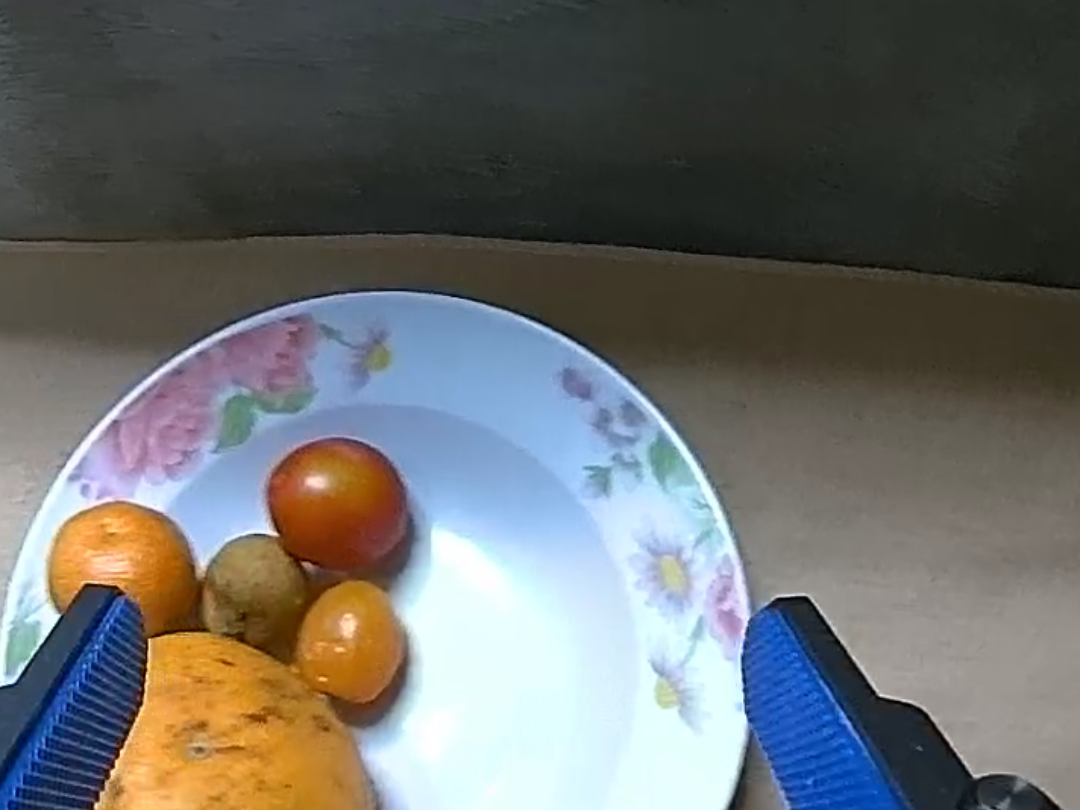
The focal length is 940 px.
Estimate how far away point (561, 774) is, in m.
0.18
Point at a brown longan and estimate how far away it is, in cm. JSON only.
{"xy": [254, 589], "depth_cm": 20.6}
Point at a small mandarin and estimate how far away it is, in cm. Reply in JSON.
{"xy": [125, 563], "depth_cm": 19.6}
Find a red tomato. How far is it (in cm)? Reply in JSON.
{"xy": [337, 502], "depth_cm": 20.6}
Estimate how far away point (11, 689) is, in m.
0.09
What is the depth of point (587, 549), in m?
0.20
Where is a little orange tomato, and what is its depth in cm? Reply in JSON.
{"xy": [352, 639], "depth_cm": 20.0}
